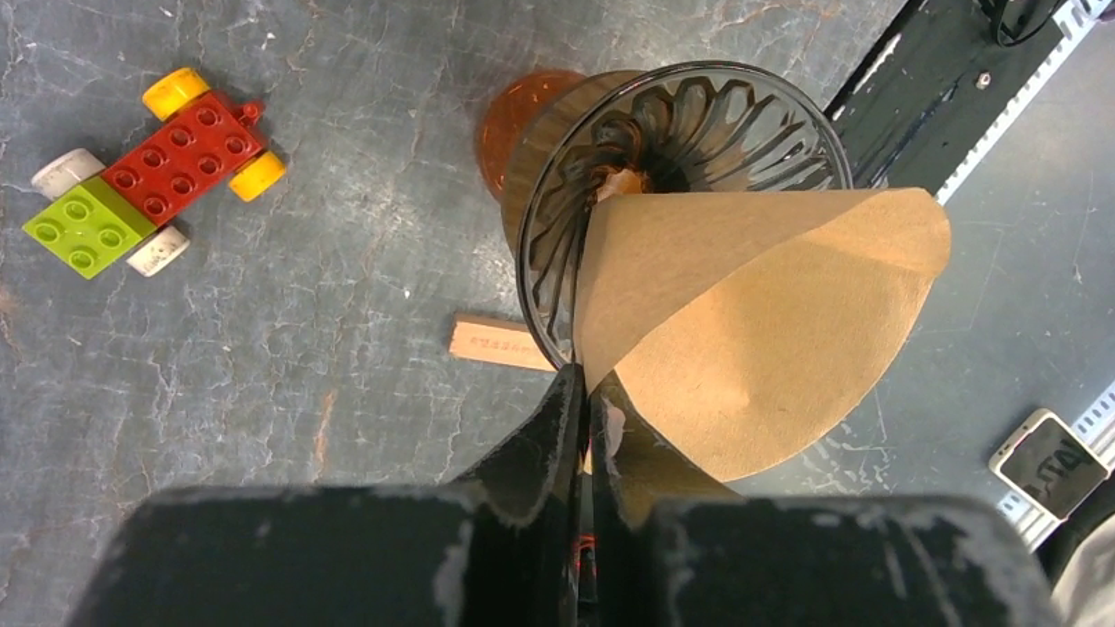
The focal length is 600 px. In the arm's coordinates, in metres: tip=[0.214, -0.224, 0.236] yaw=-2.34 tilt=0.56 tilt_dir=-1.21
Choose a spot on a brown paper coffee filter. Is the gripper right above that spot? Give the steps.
Brown paper coffee filter: at (753, 291)
Where the gripper would land: (558, 321)
Offset right in the picture ≈ 0.059 m
Offset up in the picture ≈ 0.007 m
Picture right, in the arm's axes = (cos(yaw), sin(yaw)) = (cos(-2.34), sin(-2.34)) = (-0.696, -0.718)
Picture up, in the arm's axes = (-sin(yaw), cos(yaw)) = (0.718, -0.696)
Move = offset right × picture right + offset up × picture up = 0.059 × (-0.696, -0.718) + 0.007 × (0.718, -0.696) = (-0.036, -0.047) m
Target = tip + move = (0.214, -0.224) + (-0.036, -0.047) = (0.178, -0.271) m
Distance to move = √((-0.036)² + (-0.047)²) = 0.059 m
Lined up (within 0.02 m)? 0.059 ≥ 0.02, so no
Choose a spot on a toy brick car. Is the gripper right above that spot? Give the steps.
Toy brick car: at (116, 204)
Where the gripper would land: (558, 321)
Offset right in the picture ≈ -0.172 m
Offset up in the picture ≈ 0.014 m
Picture right, in the arm's axes = (cos(yaw), sin(yaw)) = (cos(-2.34), sin(-2.34)) = (-0.696, -0.718)
Picture up, in the arm's axes = (-sin(yaw), cos(yaw)) = (0.718, -0.696)
Move = offset right × picture right + offset up × picture up = -0.172 × (-0.696, -0.718) + 0.014 × (0.718, -0.696) = (0.130, 0.114) m
Target = tip + move = (0.214, -0.224) + (0.130, 0.114) = (0.344, -0.110) m
Distance to move = √(0.130² + 0.114²) = 0.173 m
Lined up (within 0.02 m)? 0.173 ≥ 0.02, so no
